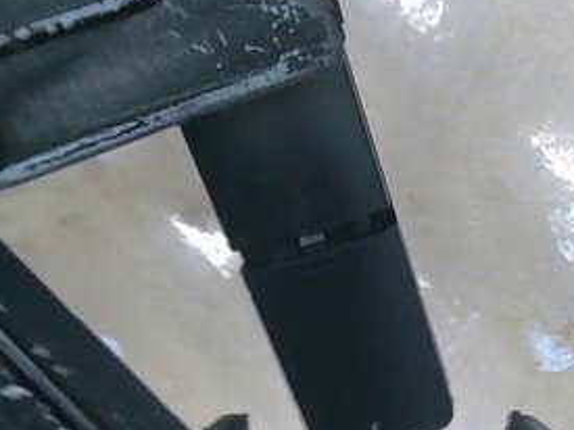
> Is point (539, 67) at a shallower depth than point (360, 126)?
no
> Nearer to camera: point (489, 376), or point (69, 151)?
point (69, 151)
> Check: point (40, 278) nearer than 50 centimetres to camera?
yes
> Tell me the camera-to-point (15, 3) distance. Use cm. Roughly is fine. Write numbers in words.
seventeen centimetres
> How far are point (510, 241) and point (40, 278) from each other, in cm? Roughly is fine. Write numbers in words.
twenty-one centimetres
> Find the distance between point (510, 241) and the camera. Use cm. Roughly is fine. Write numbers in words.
thirty-four centimetres
